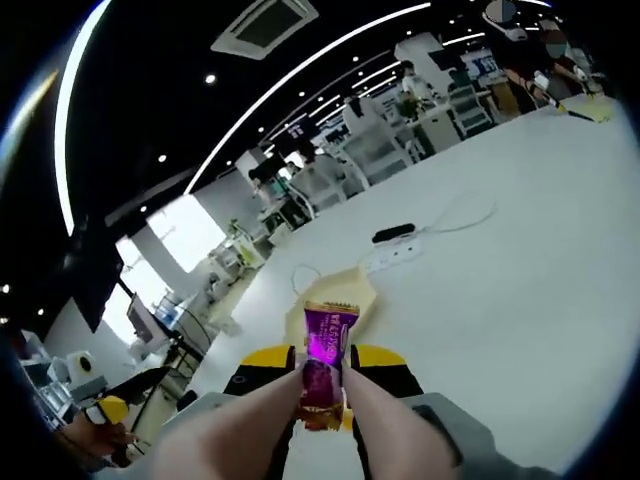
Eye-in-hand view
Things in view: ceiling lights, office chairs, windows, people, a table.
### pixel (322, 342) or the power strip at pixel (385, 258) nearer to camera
pixel (322, 342)

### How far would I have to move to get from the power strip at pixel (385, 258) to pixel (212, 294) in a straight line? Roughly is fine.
approx. 458cm

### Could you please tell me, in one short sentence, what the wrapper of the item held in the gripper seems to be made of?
It seems to be made of shiny plastic or foil.

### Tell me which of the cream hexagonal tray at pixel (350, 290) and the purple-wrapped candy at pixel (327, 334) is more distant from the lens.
the cream hexagonal tray

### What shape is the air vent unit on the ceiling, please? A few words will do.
Roughly square, with four sides

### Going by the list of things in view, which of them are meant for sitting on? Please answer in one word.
Chairs

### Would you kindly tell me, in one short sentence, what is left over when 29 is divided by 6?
The remainder is 5.

